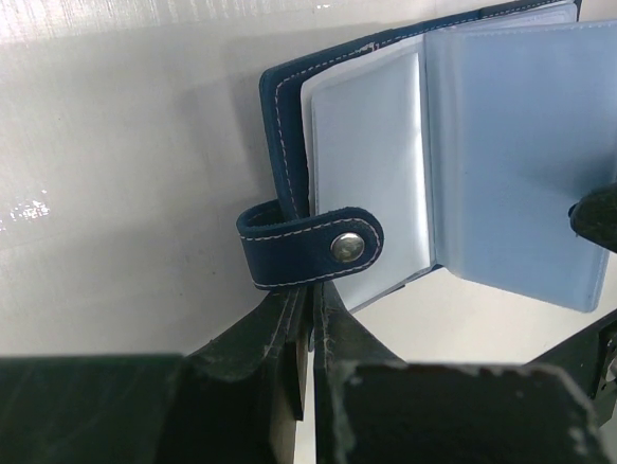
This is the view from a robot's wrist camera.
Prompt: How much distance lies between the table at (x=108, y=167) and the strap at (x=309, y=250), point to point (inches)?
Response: 2.5

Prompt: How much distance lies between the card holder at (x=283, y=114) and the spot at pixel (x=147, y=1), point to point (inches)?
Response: 1.8

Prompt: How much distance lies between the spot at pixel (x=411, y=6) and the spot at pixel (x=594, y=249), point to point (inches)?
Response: 4.0

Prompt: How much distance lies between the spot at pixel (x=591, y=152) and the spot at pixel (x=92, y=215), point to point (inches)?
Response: 5.9

